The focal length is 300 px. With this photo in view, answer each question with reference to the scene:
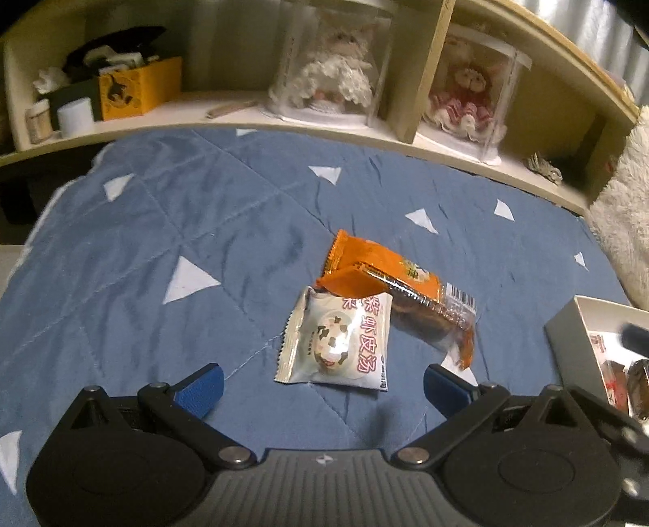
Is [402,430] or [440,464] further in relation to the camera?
[402,430]

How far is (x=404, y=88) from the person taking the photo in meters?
0.36

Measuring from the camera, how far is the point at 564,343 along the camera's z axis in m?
0.22

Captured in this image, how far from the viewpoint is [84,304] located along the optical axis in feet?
0.54

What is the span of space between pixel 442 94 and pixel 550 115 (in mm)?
436

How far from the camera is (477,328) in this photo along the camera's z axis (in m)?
0.23

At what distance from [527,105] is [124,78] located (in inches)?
34.06

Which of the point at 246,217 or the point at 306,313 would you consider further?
the point at 246,217

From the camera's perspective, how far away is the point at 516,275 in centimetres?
28.2

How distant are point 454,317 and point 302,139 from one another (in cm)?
27.9

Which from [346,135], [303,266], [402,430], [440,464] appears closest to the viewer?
[440,464]

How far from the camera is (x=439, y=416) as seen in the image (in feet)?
0.59

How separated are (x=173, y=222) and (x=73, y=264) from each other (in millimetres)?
95

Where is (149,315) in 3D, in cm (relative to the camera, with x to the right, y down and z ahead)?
(-11.3, 1.3, 17.3)

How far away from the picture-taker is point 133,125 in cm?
34.4

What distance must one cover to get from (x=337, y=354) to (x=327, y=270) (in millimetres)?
69

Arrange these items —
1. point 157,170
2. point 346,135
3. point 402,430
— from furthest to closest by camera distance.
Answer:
1. point 346,135
2. point 157,170
3. point 402,430

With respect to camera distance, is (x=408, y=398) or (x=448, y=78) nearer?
(x=408, y=398)

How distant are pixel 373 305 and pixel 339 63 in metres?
0.37

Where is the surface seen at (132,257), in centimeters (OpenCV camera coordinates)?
(-14.5, -2.9, 19.5)

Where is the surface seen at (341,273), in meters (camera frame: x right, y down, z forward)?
(0.012, -0.015, 0.205)

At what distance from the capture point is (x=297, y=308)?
0.647ft

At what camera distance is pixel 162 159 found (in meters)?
0.28
